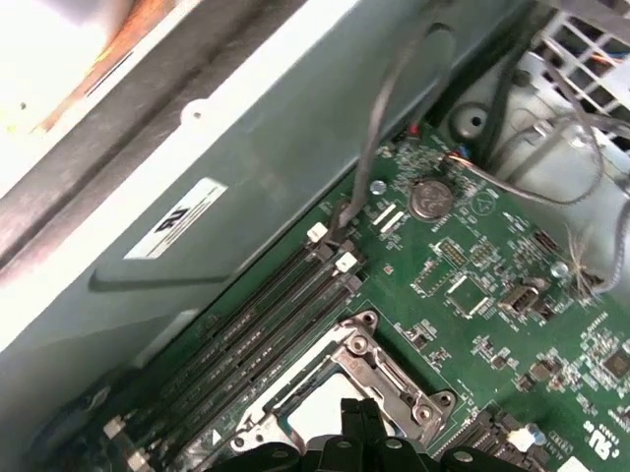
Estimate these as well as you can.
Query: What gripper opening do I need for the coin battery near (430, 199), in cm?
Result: 2.2 centimetres
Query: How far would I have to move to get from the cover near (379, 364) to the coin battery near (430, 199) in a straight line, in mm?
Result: 88 millimetres
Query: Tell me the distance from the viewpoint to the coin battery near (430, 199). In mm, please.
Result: 200 millimetres
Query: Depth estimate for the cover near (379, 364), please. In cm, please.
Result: 19.6 centimetres
